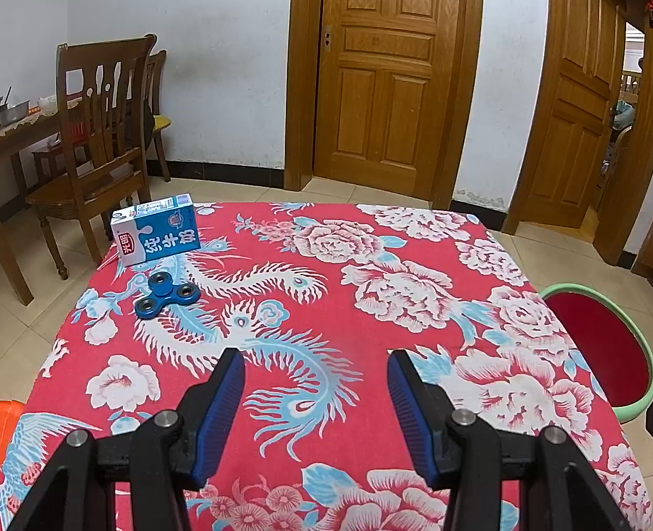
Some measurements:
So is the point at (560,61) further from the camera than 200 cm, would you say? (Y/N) N
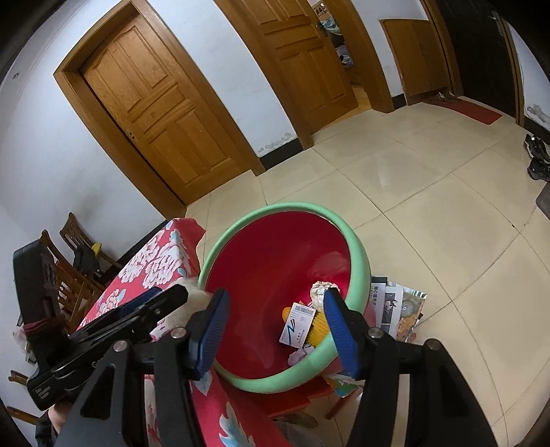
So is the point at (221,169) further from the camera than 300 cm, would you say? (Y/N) N
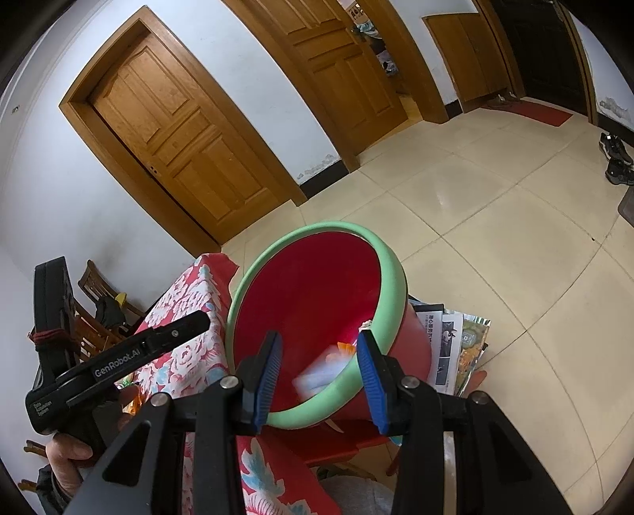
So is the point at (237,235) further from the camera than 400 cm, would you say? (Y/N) N
